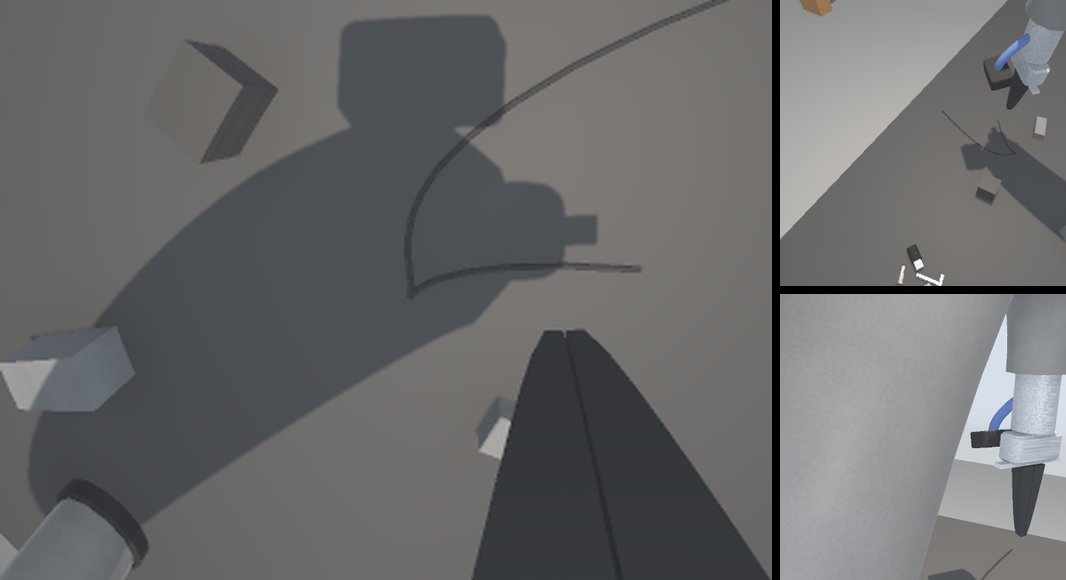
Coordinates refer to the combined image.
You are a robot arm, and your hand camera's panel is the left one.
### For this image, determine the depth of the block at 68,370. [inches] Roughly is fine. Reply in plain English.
The block at 68,370 sits 9 in from the camera.

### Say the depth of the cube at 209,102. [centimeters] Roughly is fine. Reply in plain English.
Relative to the camera, the cube at 209,102 sits at a depth of 18 cm.

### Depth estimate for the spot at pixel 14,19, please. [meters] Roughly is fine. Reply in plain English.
The range from the camera to the spot at pixel 14,19 is 0.23 m.

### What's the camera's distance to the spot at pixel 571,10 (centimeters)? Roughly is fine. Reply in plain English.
The spot at pixel 571,10 is at a depth of 18 cm.

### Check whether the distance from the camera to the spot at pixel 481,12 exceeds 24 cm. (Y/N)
N

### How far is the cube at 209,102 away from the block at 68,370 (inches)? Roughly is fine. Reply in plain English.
Measured in 3D, the distance from the cube at 209,102 to the block at 68,370 is 7 in.

